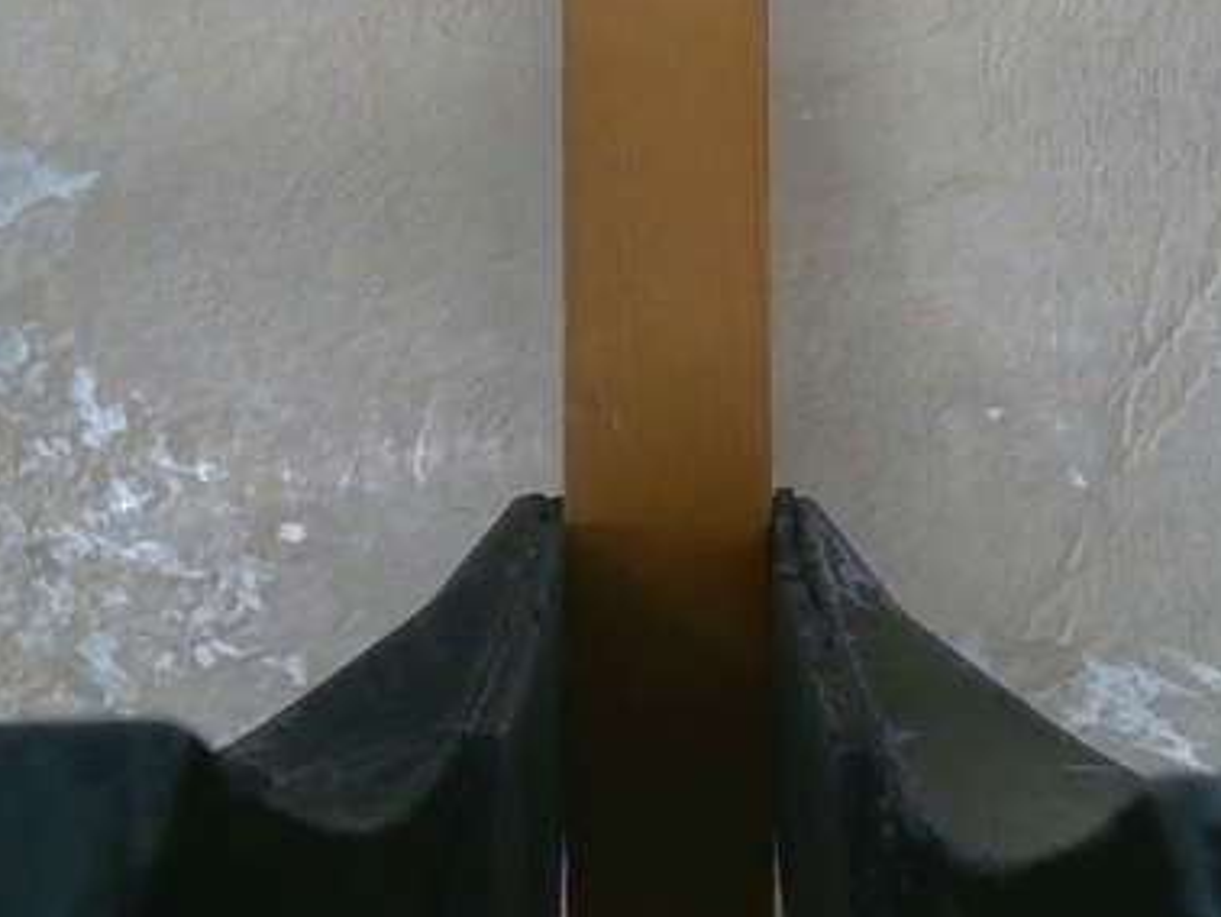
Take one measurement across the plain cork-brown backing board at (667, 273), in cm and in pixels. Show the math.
Real size ~ 1.8 cm
Edges: (565, 274), (766, 273)
Apparent size = sqrt((766 - 565)**2 + (274 - 273)**2) = 201 px
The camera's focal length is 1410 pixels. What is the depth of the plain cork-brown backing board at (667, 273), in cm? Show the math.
Depth = focal length * real size / apparent size = 1410 * 1.8 / 201 = 12.6 cm
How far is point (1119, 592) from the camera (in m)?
0.160
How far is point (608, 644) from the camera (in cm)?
12.5
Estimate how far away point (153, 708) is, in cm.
16.5
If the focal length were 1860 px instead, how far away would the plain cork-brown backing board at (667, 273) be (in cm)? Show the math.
Depth = focal length * real size / apparent size = 1860 * 1.8 / 201 = 16.7 cm
